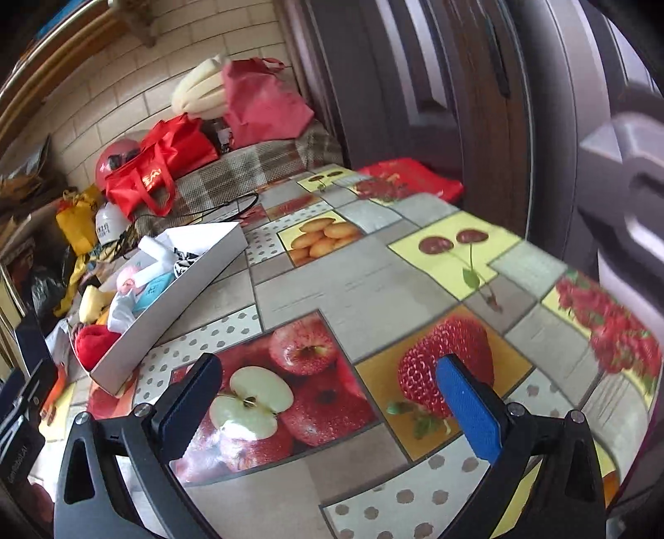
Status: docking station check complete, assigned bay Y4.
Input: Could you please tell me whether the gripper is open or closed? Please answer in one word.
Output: Open
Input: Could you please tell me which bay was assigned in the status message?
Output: The assigned bay is Y4.
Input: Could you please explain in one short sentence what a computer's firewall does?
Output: A firewall monitors network traffic and blocks connections that break its security rules.
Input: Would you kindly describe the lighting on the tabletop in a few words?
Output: Bright, with some glare
Input: Distance of the surface at column 350, row 346 relative to the tray seen at column 165, row 307? Round it.
Output: 22cm
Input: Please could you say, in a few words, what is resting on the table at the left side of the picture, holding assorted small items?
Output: A white open box
Input: Estimate the camera's range to the tray seen at column 165, row 307. Round it.
Output: 25cm
